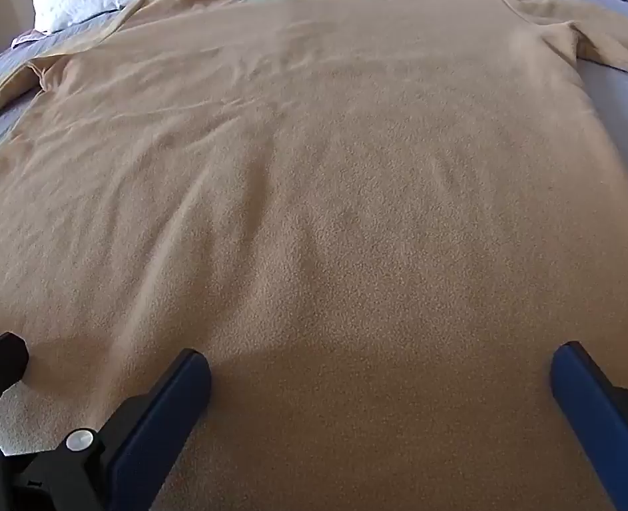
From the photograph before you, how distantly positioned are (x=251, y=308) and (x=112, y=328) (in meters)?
0.053

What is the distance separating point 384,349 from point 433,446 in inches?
1.26

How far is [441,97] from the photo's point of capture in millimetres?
192

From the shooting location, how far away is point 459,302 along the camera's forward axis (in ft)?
0.400

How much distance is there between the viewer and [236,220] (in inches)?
6.08

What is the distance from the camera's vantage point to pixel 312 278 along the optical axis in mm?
134

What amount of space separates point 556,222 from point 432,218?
4.9 centimetres

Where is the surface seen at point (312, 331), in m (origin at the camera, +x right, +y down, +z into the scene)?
(-0.001, 0.023, 0.123)

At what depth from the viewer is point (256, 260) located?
5.58 inches

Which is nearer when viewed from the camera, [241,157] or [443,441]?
[443,441]

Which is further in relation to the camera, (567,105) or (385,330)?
(567,105)

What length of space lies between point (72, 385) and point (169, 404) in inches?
2.28

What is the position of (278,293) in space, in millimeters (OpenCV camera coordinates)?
(-11, 12, 132)

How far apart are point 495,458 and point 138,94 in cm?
26.7

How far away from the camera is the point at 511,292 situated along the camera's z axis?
0.121 m

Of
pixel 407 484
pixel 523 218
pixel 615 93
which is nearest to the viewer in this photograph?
pixel 407 484

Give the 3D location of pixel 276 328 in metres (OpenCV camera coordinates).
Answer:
(-0.012, 0.022, 0.125)

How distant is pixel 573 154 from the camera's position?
15.6 centimetres

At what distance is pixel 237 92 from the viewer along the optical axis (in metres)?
0.217

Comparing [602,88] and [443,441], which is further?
[602,88]

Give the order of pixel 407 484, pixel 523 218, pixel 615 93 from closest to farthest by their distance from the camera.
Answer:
1. pixel 407 484
2. pixel 523 218
3. pixel 615 93

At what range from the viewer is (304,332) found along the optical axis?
0.404ft

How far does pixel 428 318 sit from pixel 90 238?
0.141 meters
